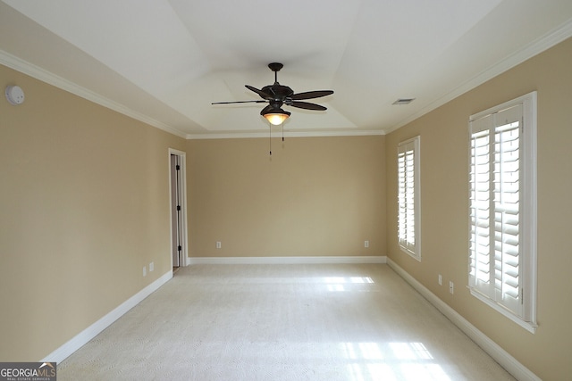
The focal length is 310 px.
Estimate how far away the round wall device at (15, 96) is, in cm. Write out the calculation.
Opposite edges: (15, 85), (15, 105)
True span ≈ 15.3 cm
Span in pixels = 105 - 85 = 20 px
Depth = focal length × true span / span in pixels = 310 × 15.3 / 20 = 237.2 cm
